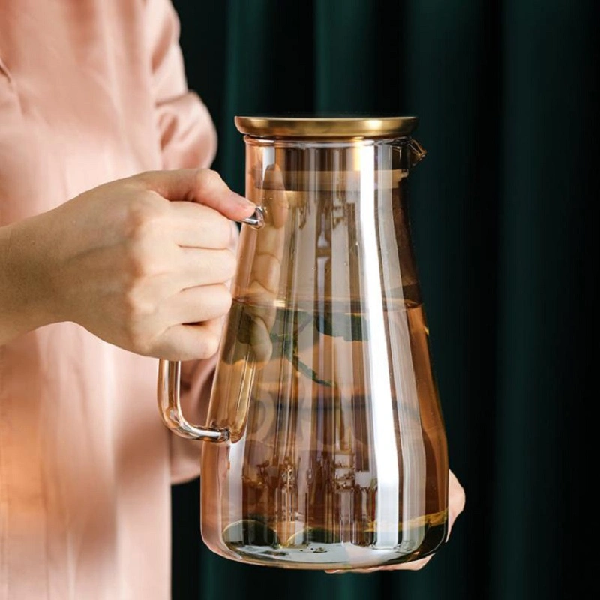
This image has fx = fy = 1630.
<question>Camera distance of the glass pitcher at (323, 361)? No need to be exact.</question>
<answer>82 cm</answer>
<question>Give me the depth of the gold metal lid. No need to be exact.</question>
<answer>81 cm</answer>
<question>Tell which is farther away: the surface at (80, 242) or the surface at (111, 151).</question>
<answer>the surface at (111, 151)</answer>
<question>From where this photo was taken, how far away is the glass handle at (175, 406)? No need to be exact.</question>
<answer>85 cm</answer>
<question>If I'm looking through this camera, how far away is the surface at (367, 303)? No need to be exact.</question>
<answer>83 cm</answer>
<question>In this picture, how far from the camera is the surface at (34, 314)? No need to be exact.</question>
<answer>86 cm</answer>
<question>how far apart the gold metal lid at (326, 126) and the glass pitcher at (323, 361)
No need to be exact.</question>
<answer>12 cm</answer>
